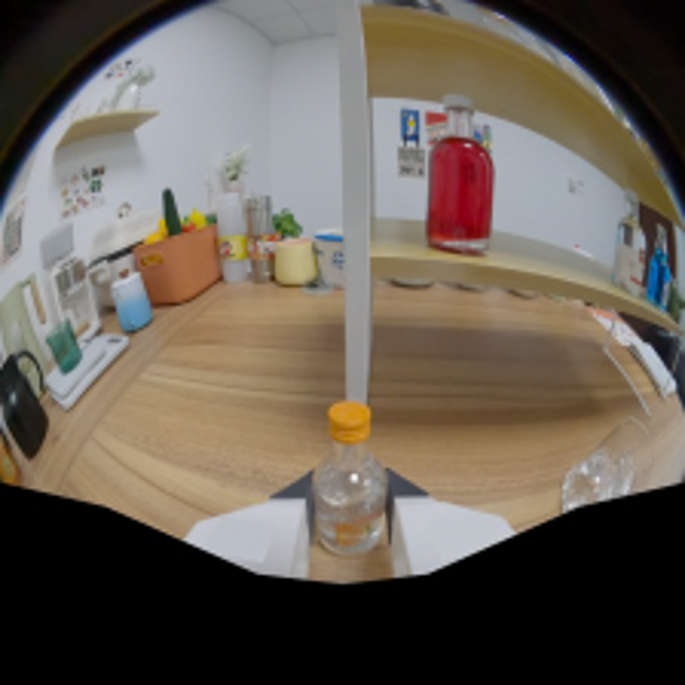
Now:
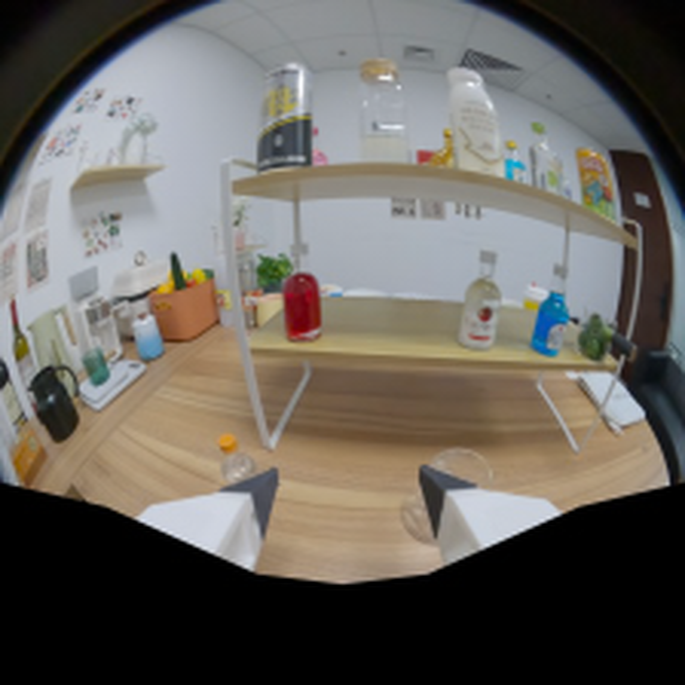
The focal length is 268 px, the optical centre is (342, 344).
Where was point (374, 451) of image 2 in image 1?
[504, 436]
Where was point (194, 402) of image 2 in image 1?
[201, 384]
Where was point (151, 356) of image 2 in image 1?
[136, 326]
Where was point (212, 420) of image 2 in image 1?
[237, 413]
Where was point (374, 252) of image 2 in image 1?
[381, 211]
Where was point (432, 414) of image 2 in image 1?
[539, 380]
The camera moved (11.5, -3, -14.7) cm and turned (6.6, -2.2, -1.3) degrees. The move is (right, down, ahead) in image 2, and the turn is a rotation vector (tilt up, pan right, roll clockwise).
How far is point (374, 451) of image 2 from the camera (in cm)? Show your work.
Same point in image 1: (504, 436)
Lens distortion: too large to triangulate
Depth ≈ 33.8 cm
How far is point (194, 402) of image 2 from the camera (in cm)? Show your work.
Same point in image 1: (201, 384)
Lens distortion: too large to triangulate
Depth ≈ 43.0 cm
